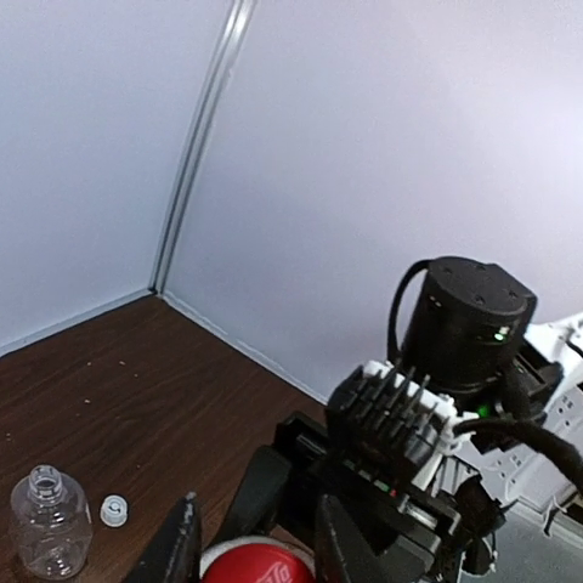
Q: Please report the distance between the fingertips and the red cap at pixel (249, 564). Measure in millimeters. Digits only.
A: 14
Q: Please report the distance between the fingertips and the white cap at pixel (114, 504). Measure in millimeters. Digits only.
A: 417
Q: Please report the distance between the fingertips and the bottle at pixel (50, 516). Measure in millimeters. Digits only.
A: 285
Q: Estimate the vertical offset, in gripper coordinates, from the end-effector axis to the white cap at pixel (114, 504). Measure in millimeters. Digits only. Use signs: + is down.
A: 307
